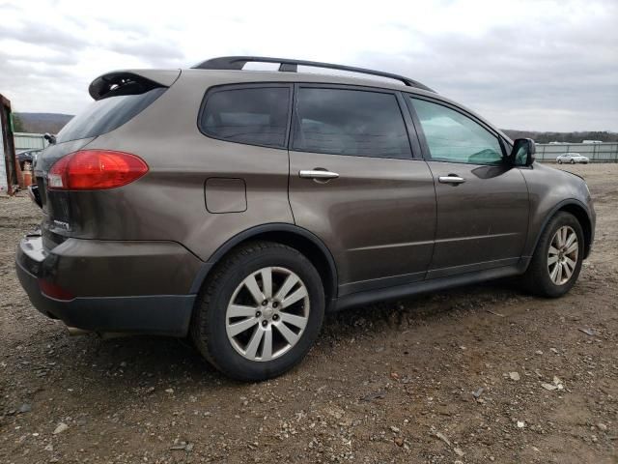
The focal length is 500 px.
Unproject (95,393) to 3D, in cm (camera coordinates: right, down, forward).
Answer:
(-114, 87, 269)

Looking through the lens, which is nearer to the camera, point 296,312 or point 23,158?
point 296,312

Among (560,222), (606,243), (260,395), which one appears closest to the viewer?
(260,395)

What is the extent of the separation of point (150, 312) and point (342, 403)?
1.07m

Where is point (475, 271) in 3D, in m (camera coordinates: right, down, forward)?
(1.26, 0.30, 3.82)

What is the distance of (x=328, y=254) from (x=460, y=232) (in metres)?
1.16

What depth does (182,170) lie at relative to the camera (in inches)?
96.3

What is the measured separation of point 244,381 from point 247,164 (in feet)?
3.84

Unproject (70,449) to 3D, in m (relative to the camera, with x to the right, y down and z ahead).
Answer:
(-1.06, 0.96, 2.23)

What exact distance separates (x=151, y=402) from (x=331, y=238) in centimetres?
131

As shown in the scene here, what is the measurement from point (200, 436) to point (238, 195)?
3.83ft

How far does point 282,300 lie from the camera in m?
2.74

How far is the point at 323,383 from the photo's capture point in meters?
2.80

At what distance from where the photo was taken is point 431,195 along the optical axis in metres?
3.36

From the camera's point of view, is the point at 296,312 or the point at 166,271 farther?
the point at 296,312

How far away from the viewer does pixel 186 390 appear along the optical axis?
2715mm

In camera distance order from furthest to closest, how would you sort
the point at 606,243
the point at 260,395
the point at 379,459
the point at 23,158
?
1. the point at 23,158
2. the point at 606,243
3. the point at 260,395
4. the point at 379,459

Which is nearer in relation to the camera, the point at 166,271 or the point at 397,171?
the point at 166,271

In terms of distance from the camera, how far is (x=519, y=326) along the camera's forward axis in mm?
3662

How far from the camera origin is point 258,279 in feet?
8.75

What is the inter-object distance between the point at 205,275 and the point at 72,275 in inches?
23.7

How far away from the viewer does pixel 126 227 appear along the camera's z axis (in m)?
2.34

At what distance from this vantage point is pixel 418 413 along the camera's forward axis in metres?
2.53
